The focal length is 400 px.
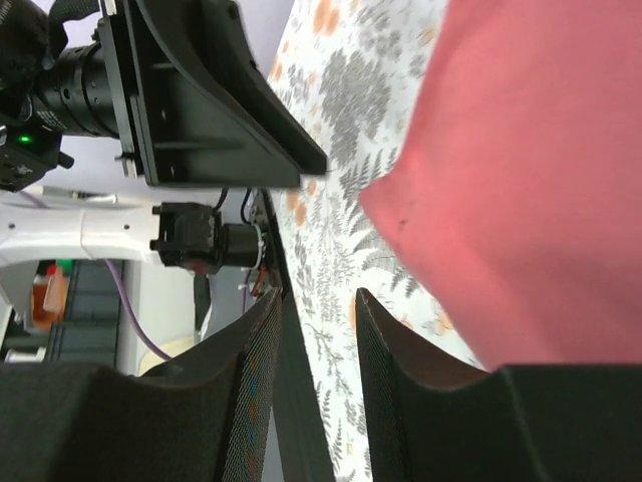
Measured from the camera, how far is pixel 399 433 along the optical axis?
6.2 centimetres

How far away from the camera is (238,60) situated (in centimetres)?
21.2

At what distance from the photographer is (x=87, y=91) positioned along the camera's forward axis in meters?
0.22

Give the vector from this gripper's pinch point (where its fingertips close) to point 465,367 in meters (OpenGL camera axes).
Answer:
(0.029, -0.004, 0.074)

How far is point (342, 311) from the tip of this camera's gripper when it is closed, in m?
0.22

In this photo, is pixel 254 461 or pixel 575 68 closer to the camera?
pixel 254 461

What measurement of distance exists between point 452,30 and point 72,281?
2.84 m

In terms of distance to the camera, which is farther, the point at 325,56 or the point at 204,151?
the point at 325,56

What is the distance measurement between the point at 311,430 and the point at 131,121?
1.091 ft

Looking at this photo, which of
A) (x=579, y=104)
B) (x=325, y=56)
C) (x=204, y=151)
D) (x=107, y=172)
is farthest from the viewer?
(x=107, y=172)

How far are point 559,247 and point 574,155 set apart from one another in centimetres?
3.8

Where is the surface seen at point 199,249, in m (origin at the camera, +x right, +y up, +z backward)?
(-0.151, -0.005, -0.488)

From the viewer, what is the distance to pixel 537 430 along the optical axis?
0.100ft

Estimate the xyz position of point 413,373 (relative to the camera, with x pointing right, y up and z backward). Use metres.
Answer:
(0.017, -0.023, -0.071)

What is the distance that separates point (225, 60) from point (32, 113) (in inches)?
5.27

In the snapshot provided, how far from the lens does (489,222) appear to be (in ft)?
0.61

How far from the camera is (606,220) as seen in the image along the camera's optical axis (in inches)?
5.68

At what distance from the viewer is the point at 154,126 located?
0.20 m

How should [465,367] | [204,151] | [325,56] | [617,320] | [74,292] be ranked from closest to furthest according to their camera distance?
[465,367]
[617,320]
[204,151]
[325,56]
[74,292]

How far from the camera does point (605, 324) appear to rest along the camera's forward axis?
0.14 meters

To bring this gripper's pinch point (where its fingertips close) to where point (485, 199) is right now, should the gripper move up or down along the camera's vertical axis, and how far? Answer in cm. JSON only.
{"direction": "up", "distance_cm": 4.2}

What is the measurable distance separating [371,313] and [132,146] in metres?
0.17

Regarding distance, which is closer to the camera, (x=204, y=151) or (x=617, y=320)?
(x=617, y=320)

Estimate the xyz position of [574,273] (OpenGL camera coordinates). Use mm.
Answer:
(97, -11, -150)

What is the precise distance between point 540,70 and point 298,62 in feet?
1.34

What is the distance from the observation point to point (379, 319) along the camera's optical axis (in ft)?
0.36

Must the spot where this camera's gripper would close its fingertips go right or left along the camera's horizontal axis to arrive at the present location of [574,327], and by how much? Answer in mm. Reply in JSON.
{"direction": "right", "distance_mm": 97}
